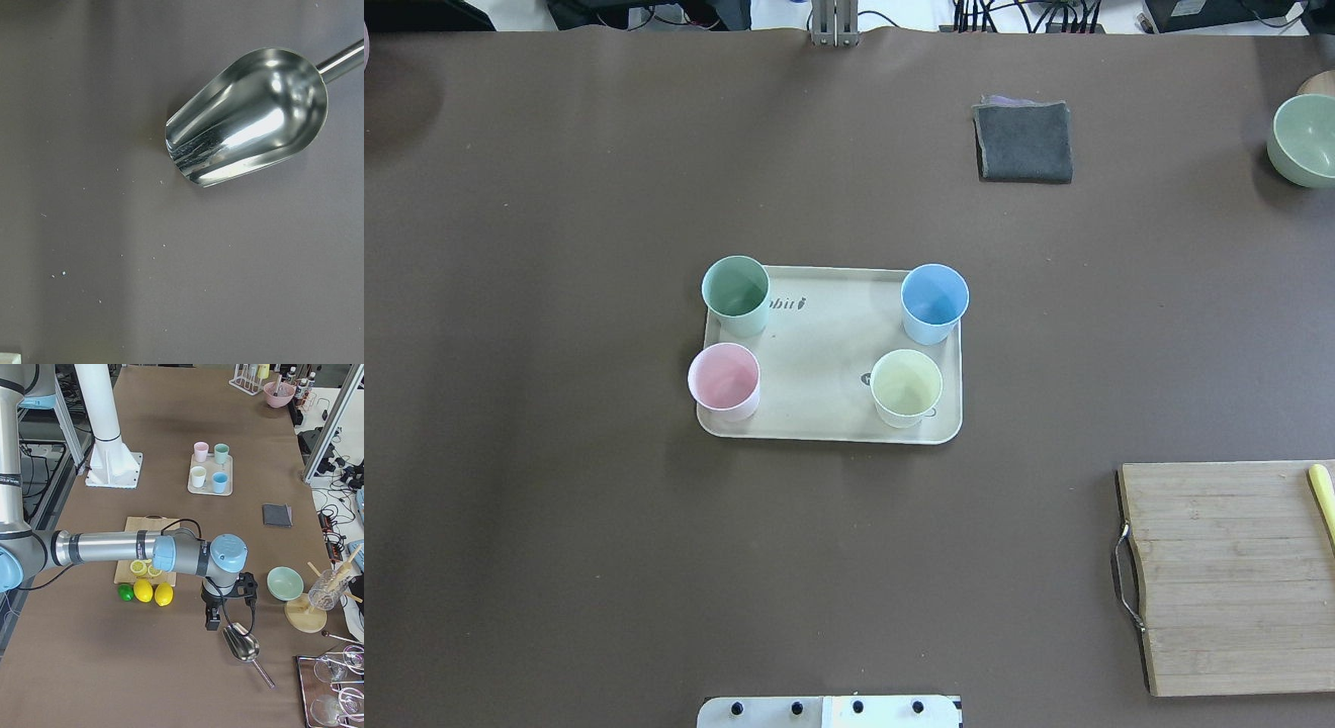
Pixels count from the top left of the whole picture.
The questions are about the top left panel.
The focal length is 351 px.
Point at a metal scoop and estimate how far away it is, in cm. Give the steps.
Position in the image: (253, 113)
Opposite edges: (267, 48), (324, 121)
Size in pixels = sqrt((324 - 267)**2 + (121 - 48)**2) = 93 px
Physical size ~ 8.1 cm
Depth = focal length * physical size / size in pixels = 351 * 8.1 / 93 = 30.6 cm
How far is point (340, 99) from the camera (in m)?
0.342
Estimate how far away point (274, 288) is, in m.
0.354
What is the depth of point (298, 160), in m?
0.346
